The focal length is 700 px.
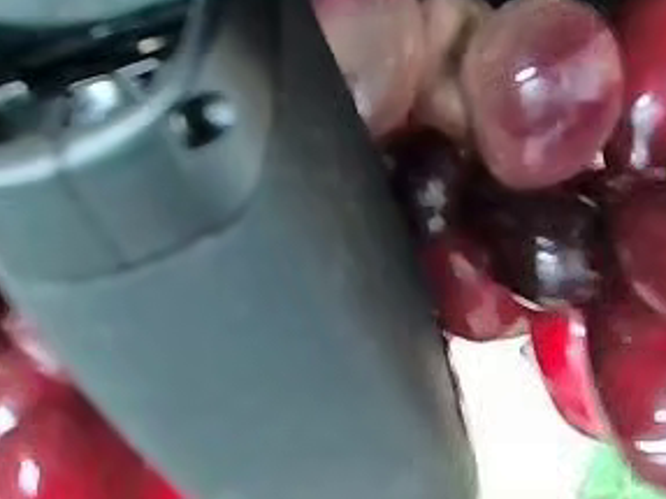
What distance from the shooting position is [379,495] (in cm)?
7.3

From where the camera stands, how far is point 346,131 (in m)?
0.060

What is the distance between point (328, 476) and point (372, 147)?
0.032 meters

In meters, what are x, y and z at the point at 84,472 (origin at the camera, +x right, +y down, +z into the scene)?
(-0.028, 0.025, 0.085)

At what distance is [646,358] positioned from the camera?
8.0 centimetres

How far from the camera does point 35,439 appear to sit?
85mm

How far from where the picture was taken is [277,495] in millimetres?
70

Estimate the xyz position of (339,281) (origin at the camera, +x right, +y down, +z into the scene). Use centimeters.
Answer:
(0.1, 0.2, 5.8)

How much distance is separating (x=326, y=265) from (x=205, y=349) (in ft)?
0.038

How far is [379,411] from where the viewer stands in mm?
66

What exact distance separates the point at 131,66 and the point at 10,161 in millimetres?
10

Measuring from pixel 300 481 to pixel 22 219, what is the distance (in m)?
0.035

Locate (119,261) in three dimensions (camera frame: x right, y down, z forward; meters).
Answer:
(-0.015, 0.001, 0.052)

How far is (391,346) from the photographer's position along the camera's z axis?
65mm

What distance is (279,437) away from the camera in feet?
0.212

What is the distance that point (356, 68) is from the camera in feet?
0.267
